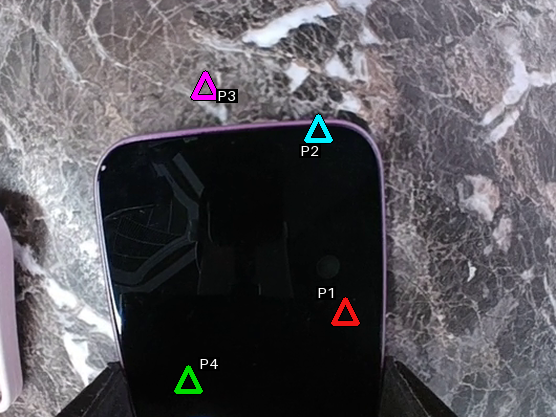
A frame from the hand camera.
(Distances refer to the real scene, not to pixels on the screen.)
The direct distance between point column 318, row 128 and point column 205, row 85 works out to three centimetres.
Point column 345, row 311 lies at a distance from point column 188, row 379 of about five centimetres.
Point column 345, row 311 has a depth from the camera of nine centimetres.
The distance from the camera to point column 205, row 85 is nine centimetres.
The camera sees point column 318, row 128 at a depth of nine centimetres.
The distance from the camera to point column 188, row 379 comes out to nine centimetres.
